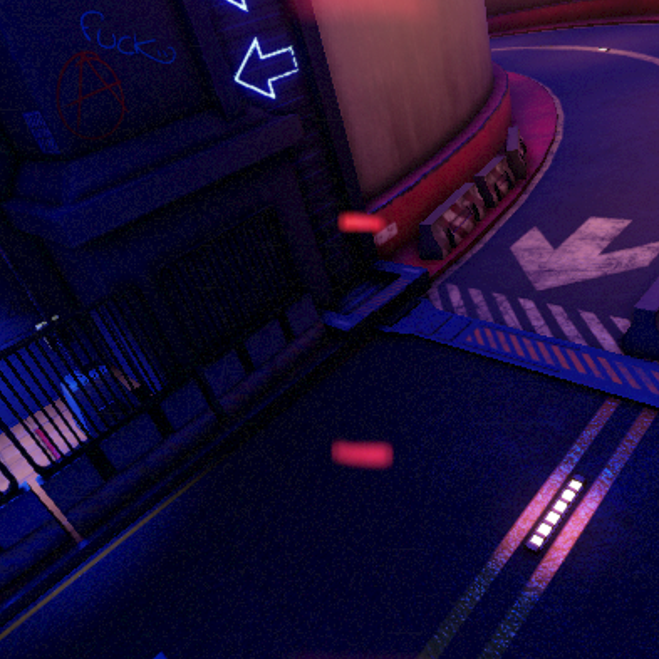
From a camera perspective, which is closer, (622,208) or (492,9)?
(622,208)

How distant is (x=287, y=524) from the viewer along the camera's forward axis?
23.8 feet

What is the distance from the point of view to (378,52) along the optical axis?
1237cm

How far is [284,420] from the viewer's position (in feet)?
30.0

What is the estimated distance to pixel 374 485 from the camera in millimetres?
7353

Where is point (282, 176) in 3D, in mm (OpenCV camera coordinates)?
(-834, -2828, 9964)

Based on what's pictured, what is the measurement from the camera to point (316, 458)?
26.7ft

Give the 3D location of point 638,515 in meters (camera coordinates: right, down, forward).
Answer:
(3.47, 2.08, 5.83)

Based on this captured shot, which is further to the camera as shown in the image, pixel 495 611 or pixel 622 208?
pixel 622 208

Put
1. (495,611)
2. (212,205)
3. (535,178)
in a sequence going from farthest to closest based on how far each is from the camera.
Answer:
(535,178) > (212,205) > (495,611)

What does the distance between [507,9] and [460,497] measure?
1914 inches

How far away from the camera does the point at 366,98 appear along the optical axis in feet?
40.3

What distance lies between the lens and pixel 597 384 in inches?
297

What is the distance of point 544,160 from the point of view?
15.9m

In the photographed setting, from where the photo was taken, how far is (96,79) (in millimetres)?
8049

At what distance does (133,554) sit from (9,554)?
1611 mm

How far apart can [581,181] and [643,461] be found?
984cm

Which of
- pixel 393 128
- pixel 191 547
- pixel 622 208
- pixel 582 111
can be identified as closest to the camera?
pixel 191 547

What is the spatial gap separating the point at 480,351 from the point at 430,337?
42.3 inches

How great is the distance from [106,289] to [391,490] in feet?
17.8

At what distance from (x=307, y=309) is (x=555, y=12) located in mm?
41541

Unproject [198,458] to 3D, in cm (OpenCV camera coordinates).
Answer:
(-203, 204, 866)

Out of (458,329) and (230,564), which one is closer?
(230,564)
